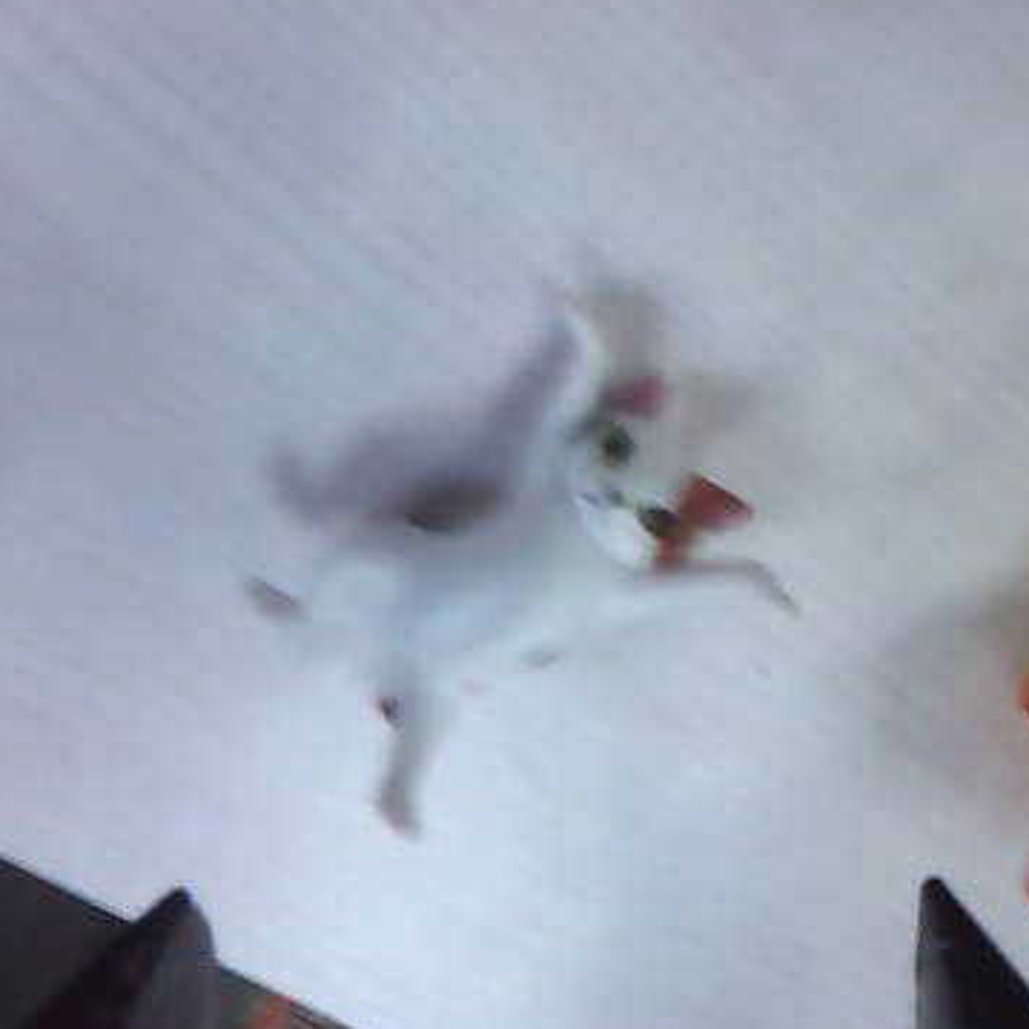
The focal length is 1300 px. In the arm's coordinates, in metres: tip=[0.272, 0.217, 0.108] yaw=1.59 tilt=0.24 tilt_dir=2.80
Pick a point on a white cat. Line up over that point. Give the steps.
White cat: at (580, 548)
Where the gripper would land: (587, 494)
Gap right in the picture ≈ -0.001 m
Gap up in the picture ≈ -0.008 m
Picture right, in the arm's axes = (cos(yaw), sin(yaw)) = (cos(1.59), sin(1.59)) = (-0.019, 1.000)
Picture up, in the arm's axes = (-sin(yaw), cos(yaw)) = (-1.000, -0.019)
Move = gap right · picture right + gap up · picture up = -0.001 · (-0.019, 1.000) + (-0.008) · (-1.000, -0.019) = (0.008, -0.001) m
Target = tip + move = (0.272, 0.217) + (0.008, -0.001) = (0.280, 0.216) m
Distance to move = √(0.008² + (-0.001)²) = 0.008 m
Lined up before the move (within 0.02 m)? 0.008 < 0.02, so yes
